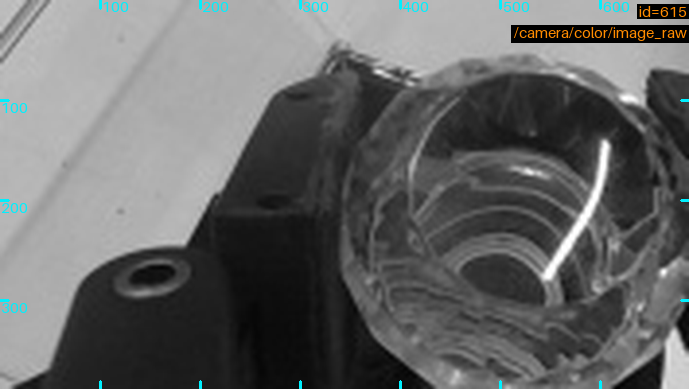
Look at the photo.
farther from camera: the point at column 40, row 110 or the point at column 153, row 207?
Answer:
The point at column 153, row 207.
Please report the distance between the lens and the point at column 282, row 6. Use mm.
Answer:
Roughly 316 millimeters.
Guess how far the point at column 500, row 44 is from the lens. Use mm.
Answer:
Roughly 289 millimeters.
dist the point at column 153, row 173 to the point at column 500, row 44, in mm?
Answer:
Roughly 125 millimeters.
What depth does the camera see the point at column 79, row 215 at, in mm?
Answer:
Roughly 290 millimeters.
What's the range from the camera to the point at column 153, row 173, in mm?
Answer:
Roughly 293 millimeters.
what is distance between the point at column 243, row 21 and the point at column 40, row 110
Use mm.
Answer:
Roughly 108 millimeters.
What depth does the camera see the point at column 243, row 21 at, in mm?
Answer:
Roughly 316 millimeters.
